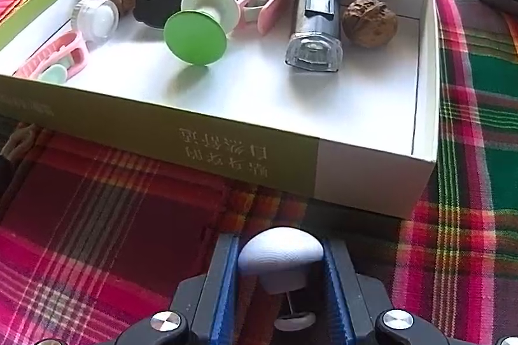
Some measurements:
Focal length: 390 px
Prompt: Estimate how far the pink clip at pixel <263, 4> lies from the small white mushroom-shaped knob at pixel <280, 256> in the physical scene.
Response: 165 mm

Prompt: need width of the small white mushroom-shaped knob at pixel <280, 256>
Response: 20 mm

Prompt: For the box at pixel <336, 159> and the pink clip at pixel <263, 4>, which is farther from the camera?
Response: the pink clip

